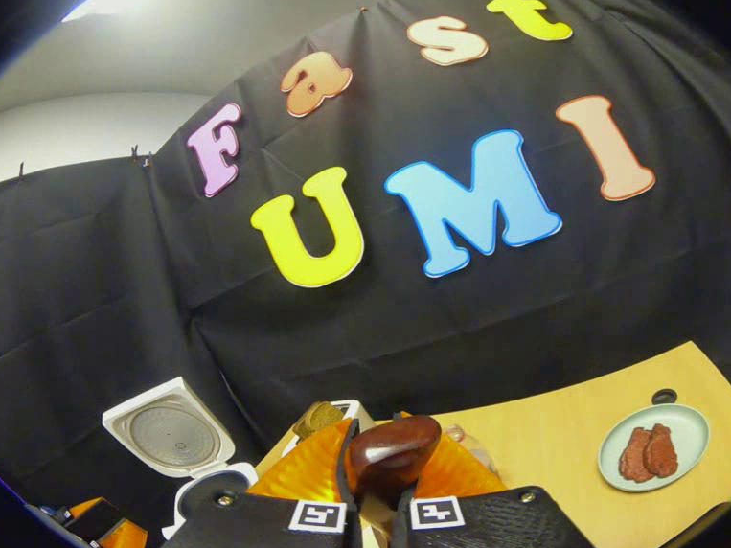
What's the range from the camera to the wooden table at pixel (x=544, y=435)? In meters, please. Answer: 0.452 meters
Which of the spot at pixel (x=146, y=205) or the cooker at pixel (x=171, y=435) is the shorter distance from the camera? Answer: the cooker at pixel (x=171, y=435)
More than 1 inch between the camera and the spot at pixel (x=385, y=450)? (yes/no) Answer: yes
